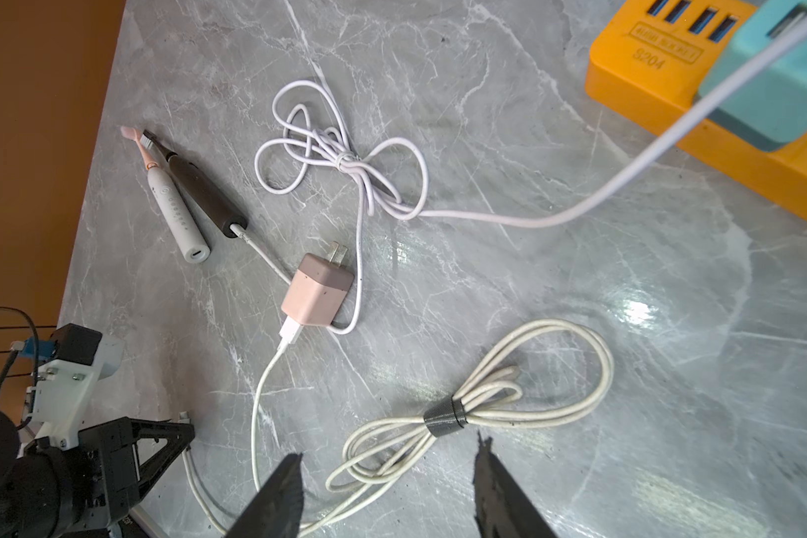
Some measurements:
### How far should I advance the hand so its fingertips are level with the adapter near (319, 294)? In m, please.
0.154 metres

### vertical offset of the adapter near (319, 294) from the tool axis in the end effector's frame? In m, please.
down by 0.031 metres

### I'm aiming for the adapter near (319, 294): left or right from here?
left

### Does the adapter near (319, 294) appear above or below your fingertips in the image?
above

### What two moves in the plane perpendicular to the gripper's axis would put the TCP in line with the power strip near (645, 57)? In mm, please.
right by 129 millimetres; up by 107 millimetres

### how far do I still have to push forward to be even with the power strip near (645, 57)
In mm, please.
139 millimetres

